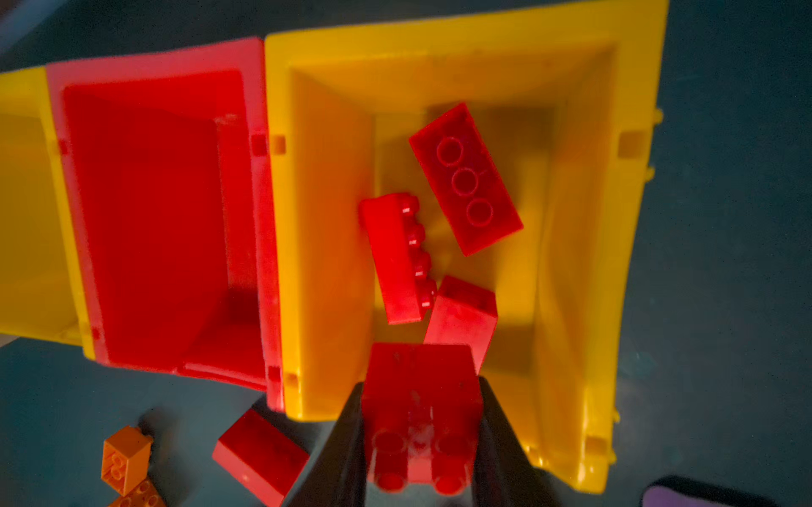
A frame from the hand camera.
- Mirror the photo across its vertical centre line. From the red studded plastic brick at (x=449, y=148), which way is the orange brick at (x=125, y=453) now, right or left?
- right
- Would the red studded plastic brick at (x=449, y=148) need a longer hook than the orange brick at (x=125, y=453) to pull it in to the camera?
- no
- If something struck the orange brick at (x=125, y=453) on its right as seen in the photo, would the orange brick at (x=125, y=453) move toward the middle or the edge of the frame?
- the edge
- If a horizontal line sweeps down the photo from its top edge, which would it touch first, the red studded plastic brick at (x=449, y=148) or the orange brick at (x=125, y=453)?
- the red studded plastic brick
